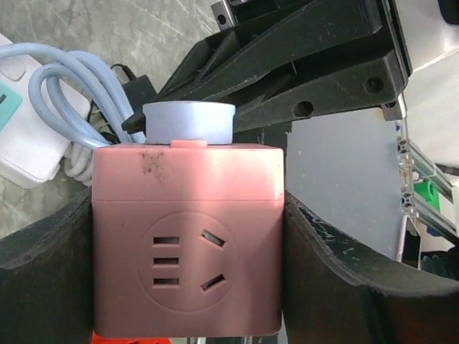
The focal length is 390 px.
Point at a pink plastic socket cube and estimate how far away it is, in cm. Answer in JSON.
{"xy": [188, 195], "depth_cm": 11.4}
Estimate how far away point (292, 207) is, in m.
0.119
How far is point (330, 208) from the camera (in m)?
0.582
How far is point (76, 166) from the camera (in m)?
0.299
